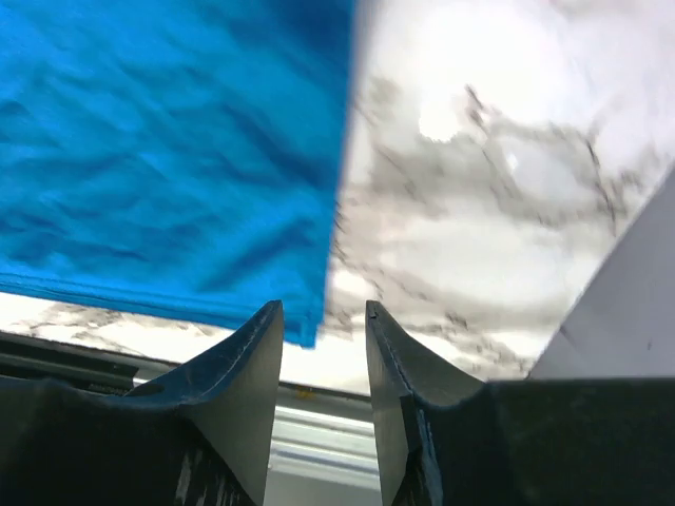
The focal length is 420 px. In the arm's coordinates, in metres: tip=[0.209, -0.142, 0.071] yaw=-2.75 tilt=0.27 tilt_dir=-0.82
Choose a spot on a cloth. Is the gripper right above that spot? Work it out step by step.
Cloth: at (172, 129)
Where the gripper would land: (339, 222)
Offset right in the picture ≈ -0.070 m
Offset up in the picture ≈ 0.044 m
Picture right, in the arm's axes = (cos(yaw), sin(yaw)) = (cos(-2.75), sin(-2.75)) = (-0.924, -0.382)
Picture up, in the arm's axes = (-sin(yaw), cos(yaw)) = (0.382, -0.924)
Move = offset right * picture right + offset up * picture up = -0.070 * (-0.924, -0.382) + 0.044 * (0.382, -0.924) = (0.081, -0.014) m
Target = tip + move = (0.209, -0.142) + (0.081, -0.014) = (0.290, -0.156) m
Distance to move = sqrt(0.081^2 + (-0.014)^2) = 0.082 m
Lined up (within 0.02 m)? 0.082 >= 0.02, so no
